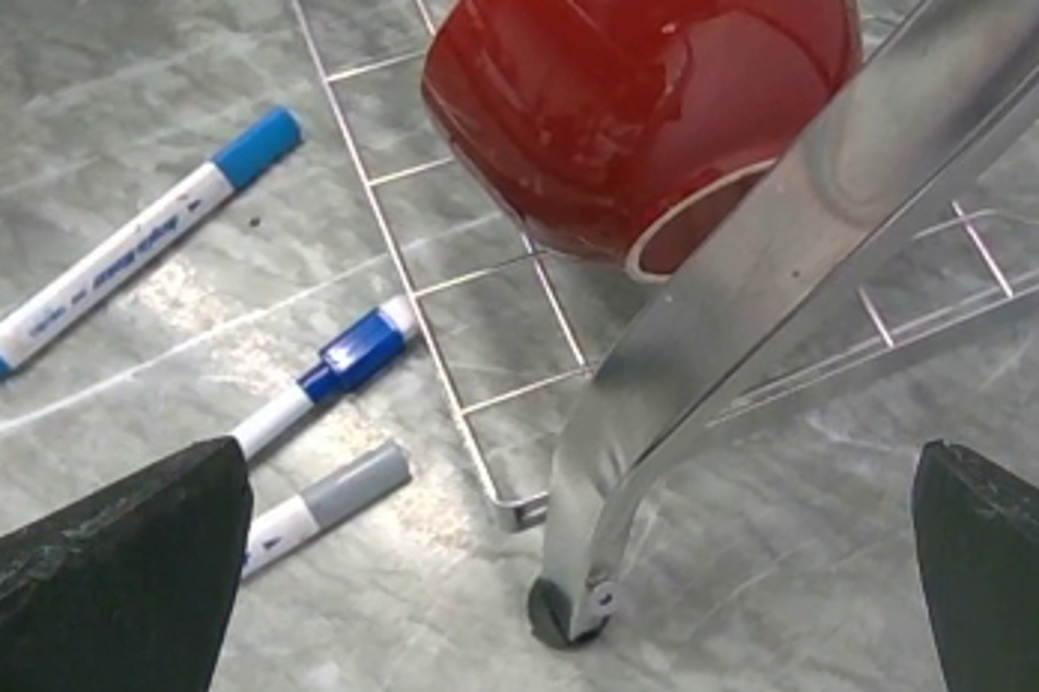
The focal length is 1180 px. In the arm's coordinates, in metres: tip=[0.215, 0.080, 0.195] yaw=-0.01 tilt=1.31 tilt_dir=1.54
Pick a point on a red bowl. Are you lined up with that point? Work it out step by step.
Red bowl: pixel (631, 64)
Where the gripper would land if lowered straight down: (570, 686)
Offset right in the image: about 0.012 m
Offset up in the image: about 0.115 m
Image right, in the arm's axes = (cos(yaw), sin(yaw)) = (cos(-0.01), sin(-0.01)) = (1.000, -0.010)
Image up, in the arm's axes = (-sin(yaw), cos(yaw)) = (0.010, 1.000)
Move = offset right * image right + offset up * image up = 0.012 * (1.000, -0.010) + 0.115 * (0.010, 1.000) = (0.013, 0.115) m
New position = tip + move = (0.215, 0.080) + (0.013, 0.115) = (0.228, 0.195) m
Distance to move = sqrt(0.013^2 + 0.115^2) = 0.116 m
Lined up (within 0.02 m)? 0.116 >= 0.02, so no
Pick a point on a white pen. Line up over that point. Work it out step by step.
White pen: pixel (7, 347)
Where the gripper would land if lowered straight down: (570, 686)
Offset right in the image: about -0.168 m
Offset up in the image: about 0.093 m
Image right, in the arm's axes = (cos(yaw), sin(yaw)) = (cos(-0.01), sin(-0.01)) = (1.000, -0.010)
Image up, in the arm's axes = (-sin(yaw), cos(yaw)) = (0.010, 1.000)
Move = offset right * image right + offset up * image up = -0.168 * (1.000, -0.010) + 0.093 * (0.010, 1.000) = (-0.167, 0.095) m
New position = tip + move = (0.215, 0.080) + (-0.167, 0.095) = (0.048, 0.175) m
Distance to move = sqrt((-0.167)^2 + 0.095^2) = 0.192 m
Lined up before moving (within 0.02 m)? 0.192 >= 0.02, so no
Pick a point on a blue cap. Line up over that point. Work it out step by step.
Blue cap: pixel (273, 138)
Where the gripper would land if lowered straight down: (570, 686)
Offset right in the image: about -0.100 m
Offset up in the image: about 0.171 m
Image right, in the arm's axes = (cos(yaw), sin(yaw)) = (cos(-0.01), sin(-0.01)) = (1.000, -0.010)
Image up, in the arm's axes = (-sin(yaw), cos(yaw)) = (0.010, 1.000)
Move = offset right * image right + offset up * image up = -0.100 * (1.000, -0.010) + 0.171 * (0.010, 1.000) = (-0.098, 0.172) m
New position = tip + move = (0.215, 0.080) + (-0.098, 0.172) = (0.117, 0.252) m
Distance to move = sqrt((-0.098)^2 + 0.172^2) = 0.198 m
Lined up before moving (within 0.02 m)? 0.198 >= 0.02, so no
